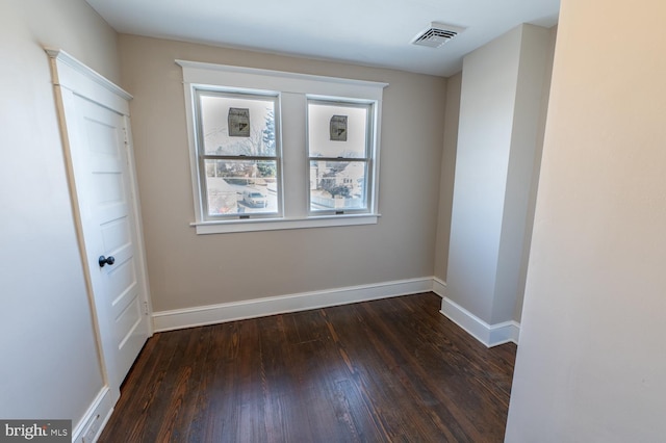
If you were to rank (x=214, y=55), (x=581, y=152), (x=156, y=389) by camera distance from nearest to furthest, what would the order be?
(x=581, y=152) → (x=156, y=389) → (x=214, y=55)

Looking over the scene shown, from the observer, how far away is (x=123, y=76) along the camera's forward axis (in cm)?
213

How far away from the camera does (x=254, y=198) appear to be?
2.67m

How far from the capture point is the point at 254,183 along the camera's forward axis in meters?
2.64

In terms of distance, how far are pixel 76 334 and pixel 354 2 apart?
2599mm

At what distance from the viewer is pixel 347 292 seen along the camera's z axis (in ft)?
10.1

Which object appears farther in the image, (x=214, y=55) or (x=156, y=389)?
(x=214, y=55)

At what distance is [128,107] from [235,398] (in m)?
2.40

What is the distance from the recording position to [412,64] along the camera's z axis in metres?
2.70

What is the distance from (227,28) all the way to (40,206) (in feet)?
5.68

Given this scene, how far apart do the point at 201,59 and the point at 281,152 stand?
1.01 meters

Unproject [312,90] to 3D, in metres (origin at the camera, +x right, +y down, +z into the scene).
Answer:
(-0.20, -1.29, 2.58)

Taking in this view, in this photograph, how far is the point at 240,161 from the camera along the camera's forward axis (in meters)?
2.56

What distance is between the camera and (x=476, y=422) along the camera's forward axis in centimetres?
164

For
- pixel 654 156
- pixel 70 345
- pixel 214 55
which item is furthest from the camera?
pixel 214 55

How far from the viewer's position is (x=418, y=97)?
295 cm

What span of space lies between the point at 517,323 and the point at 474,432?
1.22 metres

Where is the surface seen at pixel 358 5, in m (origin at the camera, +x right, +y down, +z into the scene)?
(0.17, -1.45, 1.76)

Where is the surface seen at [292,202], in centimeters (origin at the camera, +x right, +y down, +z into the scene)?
(-42, -20, 272)

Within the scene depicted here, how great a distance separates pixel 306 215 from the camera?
9.21ft

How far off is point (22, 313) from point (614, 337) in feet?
6.96

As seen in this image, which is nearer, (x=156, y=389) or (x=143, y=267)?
(x=156, y=389)

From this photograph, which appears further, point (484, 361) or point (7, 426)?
point (484, 361)
